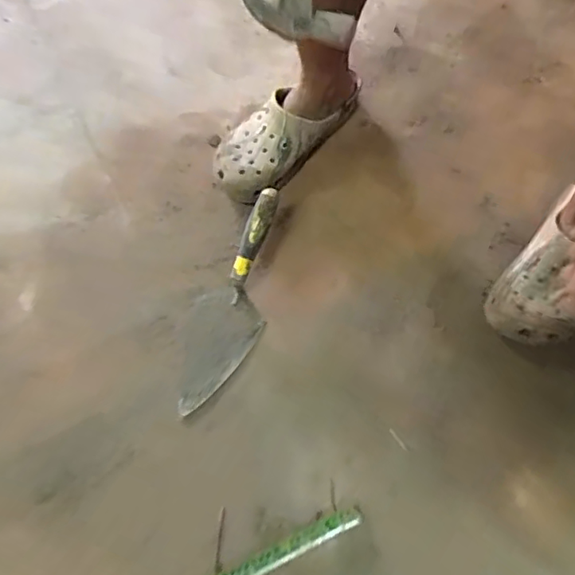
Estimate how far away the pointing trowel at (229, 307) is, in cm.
84.8
